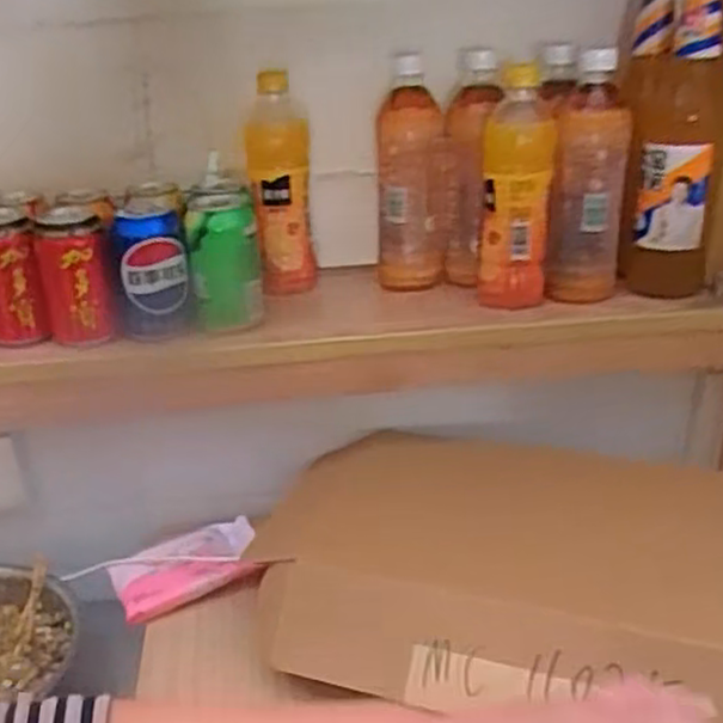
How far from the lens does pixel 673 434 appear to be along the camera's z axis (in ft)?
2.987

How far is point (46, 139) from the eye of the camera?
3.056 feet

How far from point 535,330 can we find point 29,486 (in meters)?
0.517

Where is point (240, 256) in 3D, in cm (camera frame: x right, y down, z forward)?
(-10.8, -9.3, 78.8)

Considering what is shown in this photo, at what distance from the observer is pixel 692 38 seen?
79.0cm

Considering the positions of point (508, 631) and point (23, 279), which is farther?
point (23, 279)

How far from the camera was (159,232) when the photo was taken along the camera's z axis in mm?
754

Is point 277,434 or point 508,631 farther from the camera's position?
point 277,434

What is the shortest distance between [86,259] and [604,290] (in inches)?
18.91

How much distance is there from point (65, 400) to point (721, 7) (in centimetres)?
65.3

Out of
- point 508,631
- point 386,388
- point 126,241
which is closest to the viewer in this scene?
point 508,631

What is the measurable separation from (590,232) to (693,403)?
0.204 meters

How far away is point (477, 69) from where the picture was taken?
87.2cm

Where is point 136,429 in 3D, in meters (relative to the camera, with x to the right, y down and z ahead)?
(-0.213, 0.064, 0.818)

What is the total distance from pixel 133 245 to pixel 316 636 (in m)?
0.361

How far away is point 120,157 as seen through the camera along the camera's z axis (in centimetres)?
93.4

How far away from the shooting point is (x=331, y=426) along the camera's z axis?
0.858m

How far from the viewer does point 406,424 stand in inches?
35.11

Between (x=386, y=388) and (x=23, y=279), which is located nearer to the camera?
(x=23, y=279)

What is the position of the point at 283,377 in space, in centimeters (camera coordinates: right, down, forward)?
(-7.1, 1.5, 79.8)

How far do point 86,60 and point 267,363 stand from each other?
0.353 m

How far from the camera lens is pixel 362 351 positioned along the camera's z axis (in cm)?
80.0

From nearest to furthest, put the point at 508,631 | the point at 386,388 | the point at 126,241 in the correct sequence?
the point at 508,631
the point at 126,241
the point at 386,388
